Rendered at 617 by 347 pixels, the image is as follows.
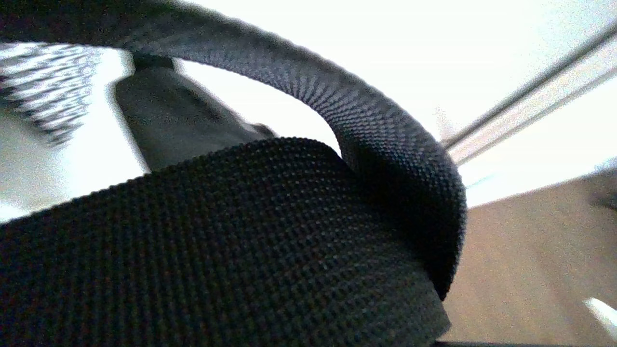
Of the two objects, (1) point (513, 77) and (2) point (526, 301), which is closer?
(1) point (513, 77)

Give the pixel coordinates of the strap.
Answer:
(385, 145)

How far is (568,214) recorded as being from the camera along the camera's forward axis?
155.9 cm

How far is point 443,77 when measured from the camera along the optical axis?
0.665 meters

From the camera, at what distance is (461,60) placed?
61.7cm

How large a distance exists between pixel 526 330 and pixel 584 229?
0.719 meters

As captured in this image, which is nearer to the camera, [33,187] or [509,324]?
[33,187]

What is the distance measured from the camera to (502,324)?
1.158 m

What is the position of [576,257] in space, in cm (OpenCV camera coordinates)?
(122.3, 36.8, 142.3)

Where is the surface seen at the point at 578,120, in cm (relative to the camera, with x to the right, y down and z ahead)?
(39.9, -8.4, 46.1)

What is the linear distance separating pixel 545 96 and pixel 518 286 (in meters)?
1.087

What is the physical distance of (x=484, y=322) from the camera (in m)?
1.137

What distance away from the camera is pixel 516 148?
522mm

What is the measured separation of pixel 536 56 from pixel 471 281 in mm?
964

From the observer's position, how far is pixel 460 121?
0.645 meters

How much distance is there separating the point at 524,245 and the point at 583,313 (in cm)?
33.3

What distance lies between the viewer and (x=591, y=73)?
42.0 centimetres
